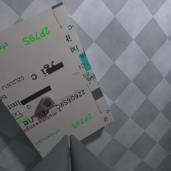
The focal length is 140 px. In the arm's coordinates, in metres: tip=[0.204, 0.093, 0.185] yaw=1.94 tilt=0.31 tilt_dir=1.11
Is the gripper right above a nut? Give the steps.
Nut: at (47, 106)
Where the gripper would land: (53, 102)
Gap right in the image ≈ -0.011 m
Gap up in the image ≈ -0.003 m
Image right, in the arm's axes = (cos(yaw), sin(yaw)) = (cos(1.94), sin(1.94)) = (-0.361, 0.933)
Image up, in the arm's axes = (-sin(yaw), cos(yaw)) = (-0.933, -0.361)
Move = gap right × image right + gap up × image up = -0.011 × (-0.361, 0.933) + (-0.003) × (-0.933, -0.361) = (0.007, -0.009) m
Goal = tip + move = (0.204, 0.093) + (0.007, -0.009) = (0.211, 0.084) m
Distance to move = √(0.007² + (-0.009)²) = 0.011 m
Lined up (within 0.02 m)? 0.011 < 0.02, so yes
